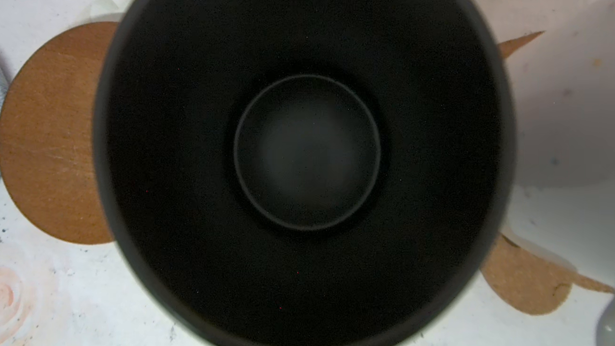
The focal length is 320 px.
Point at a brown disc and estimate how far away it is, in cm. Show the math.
Pixel: (47, 110)
Edges: (53, 236), (58, 35)
Apparent span = √((58 − 53)² + (236 − 35)²) = 201 px
True span ≈ 9.9 cm
Depth = focal length × true span / apparent span = 320 × 9.9 / 201 = 15.8 cm
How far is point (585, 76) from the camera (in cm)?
7.6
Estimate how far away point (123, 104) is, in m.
0.067
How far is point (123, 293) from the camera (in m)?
0.165
